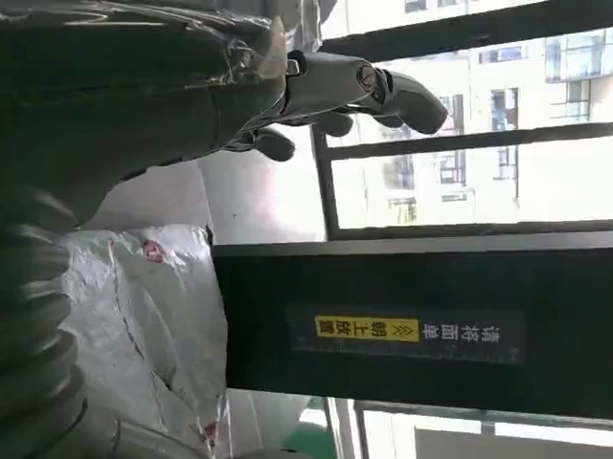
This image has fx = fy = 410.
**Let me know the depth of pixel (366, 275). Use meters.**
Looks like 0.319m.

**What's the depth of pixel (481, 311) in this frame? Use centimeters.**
Somewhere near 29.1cm.

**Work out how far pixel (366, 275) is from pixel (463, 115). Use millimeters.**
About 1901mm apart.

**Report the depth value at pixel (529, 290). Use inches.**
I'd say 10.8in.

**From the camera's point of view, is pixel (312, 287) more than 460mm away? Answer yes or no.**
No.

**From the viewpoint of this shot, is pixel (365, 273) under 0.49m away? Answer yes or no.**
Yes.

